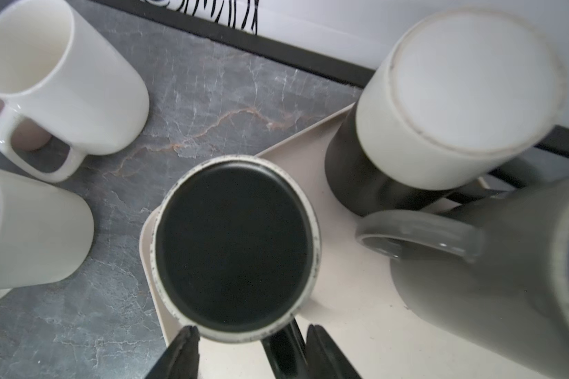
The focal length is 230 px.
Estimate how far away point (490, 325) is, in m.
0.10
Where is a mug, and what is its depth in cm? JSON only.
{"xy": [232, 246], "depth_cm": 10.5}
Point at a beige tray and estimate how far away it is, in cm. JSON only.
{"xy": [358, 339], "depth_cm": 17.4}
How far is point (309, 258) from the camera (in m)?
0.10
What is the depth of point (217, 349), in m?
0.19
